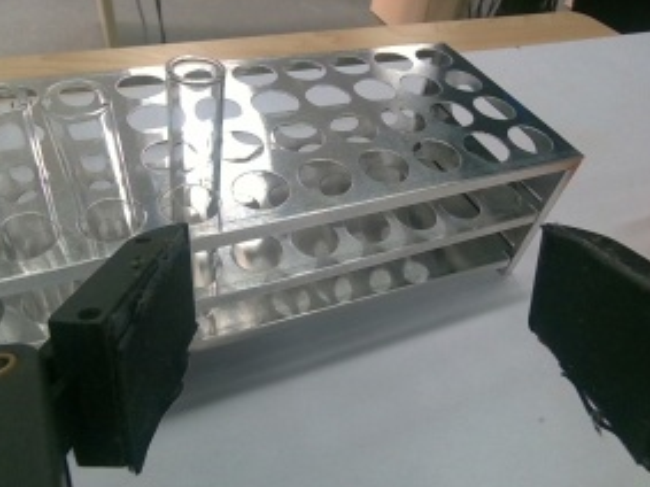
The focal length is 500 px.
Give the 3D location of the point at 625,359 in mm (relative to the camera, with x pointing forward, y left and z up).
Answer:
(77, -46, -18)

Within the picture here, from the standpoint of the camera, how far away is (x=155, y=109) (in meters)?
0.185

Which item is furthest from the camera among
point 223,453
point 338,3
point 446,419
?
point 338,3

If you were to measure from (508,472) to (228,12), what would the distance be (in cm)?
213.6

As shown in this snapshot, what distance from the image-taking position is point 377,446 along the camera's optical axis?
0.183 meters

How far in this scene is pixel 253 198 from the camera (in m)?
0.161

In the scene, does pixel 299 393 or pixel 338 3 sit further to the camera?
pixel 338 3

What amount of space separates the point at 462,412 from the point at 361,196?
0.319 ft

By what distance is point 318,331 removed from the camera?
0.705 ft

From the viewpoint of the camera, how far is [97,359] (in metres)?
0.065

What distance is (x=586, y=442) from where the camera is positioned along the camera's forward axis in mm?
196

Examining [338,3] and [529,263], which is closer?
[529,263]

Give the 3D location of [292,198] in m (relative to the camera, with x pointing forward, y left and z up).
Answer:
(0.162, 0.011, 0.015)

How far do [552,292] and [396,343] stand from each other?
0.413ft

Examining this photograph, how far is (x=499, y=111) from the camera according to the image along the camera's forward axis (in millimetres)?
227

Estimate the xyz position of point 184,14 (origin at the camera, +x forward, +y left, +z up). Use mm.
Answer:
(1945, 551, 898)

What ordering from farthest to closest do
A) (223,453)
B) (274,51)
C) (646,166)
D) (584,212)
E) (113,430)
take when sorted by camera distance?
(274,51) → (646,166) → (584,212) → (223,453) → (113,430)

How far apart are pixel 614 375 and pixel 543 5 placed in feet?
5.086

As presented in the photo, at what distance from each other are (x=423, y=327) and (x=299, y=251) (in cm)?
7.5

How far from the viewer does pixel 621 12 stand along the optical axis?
3.961 feet

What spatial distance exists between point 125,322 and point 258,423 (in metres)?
0.127

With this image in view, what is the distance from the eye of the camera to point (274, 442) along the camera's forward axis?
17.9 cm

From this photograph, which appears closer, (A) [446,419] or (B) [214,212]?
(B) [214,212]
